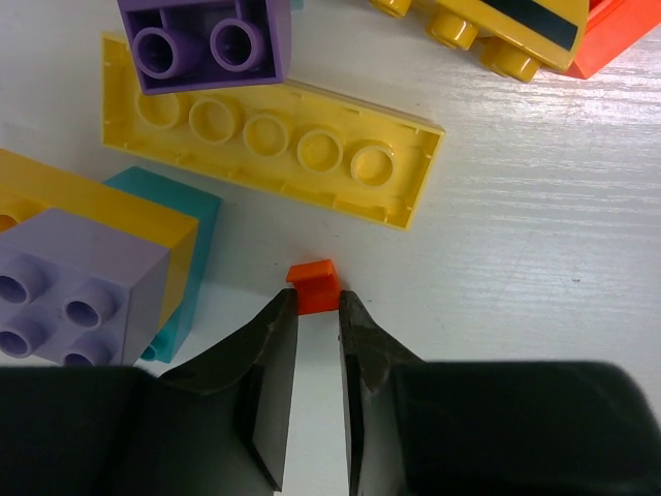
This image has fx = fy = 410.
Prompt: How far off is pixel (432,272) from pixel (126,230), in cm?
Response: Roughly 9.7 centimeters.

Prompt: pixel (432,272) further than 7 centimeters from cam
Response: Yep.

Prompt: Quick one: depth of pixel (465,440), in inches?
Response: Roughly 1.2 inches.

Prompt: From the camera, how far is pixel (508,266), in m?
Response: Roughly 0.138 meters.

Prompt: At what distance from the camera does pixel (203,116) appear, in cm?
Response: Roughly 11.5 centimeters.

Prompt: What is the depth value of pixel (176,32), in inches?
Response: Roughly 3.1 inches.

